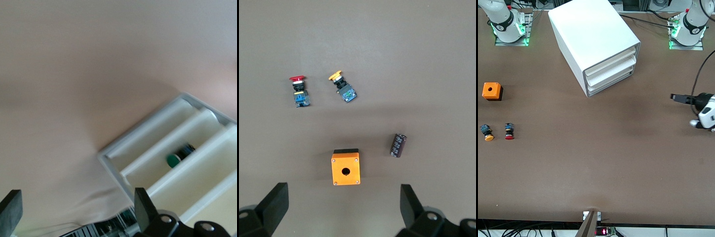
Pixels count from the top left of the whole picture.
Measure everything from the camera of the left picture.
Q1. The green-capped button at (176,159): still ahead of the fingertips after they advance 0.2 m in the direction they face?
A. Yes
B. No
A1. A

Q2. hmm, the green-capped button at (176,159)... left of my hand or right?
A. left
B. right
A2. B

